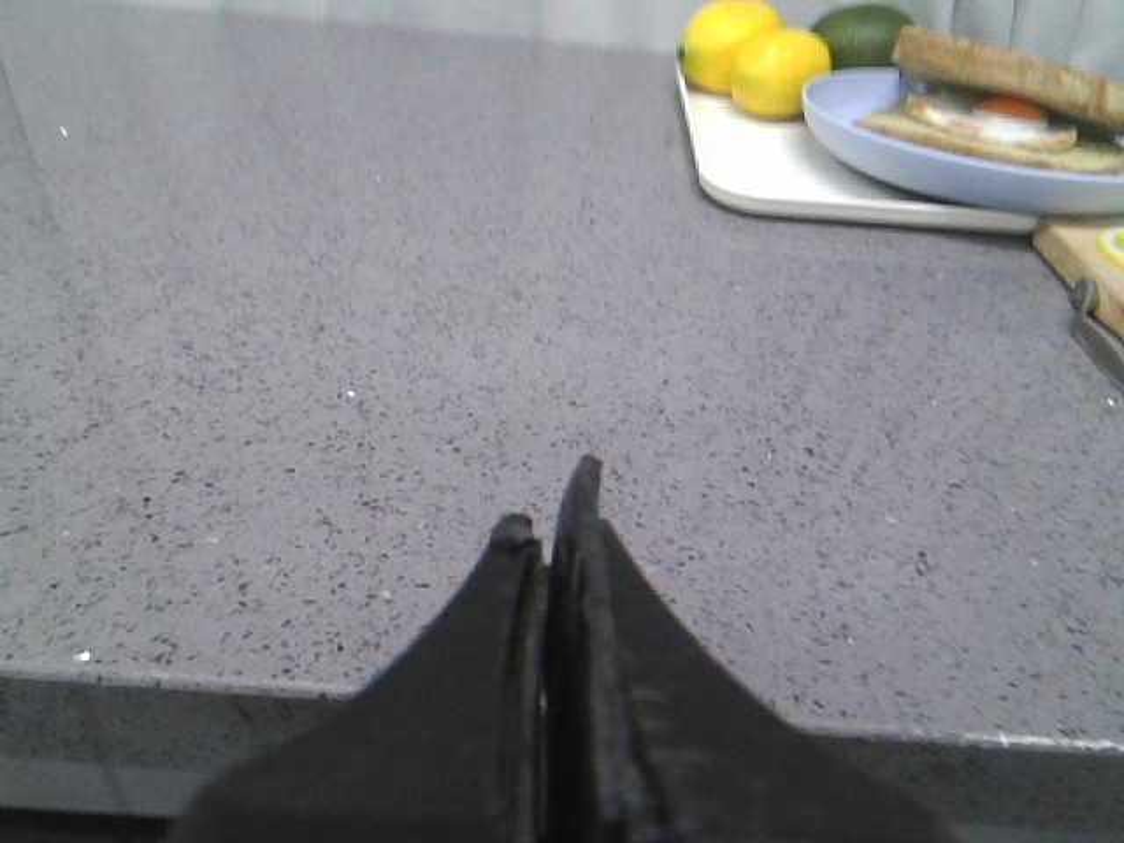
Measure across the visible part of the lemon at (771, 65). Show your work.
Actual size: about 4.9 cm
Opposite edges: (743, 47), (802, 86)
Size in pixels = sqrt((802 - 743)^2 + (86 - 47)^2) = 71 px
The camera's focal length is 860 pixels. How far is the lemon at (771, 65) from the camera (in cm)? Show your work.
Depth = focal length * actual size / size in pixels = 860 * 4.9 / 71 = 59.4 cm
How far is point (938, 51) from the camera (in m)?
0.503
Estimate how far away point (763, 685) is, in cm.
22.6
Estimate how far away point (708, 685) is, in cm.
7.7
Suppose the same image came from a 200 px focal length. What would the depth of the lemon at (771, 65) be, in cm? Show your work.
Depth = focal length * actual size / size in pixels = 200 * 4.9 / 71 = 13.8 cm
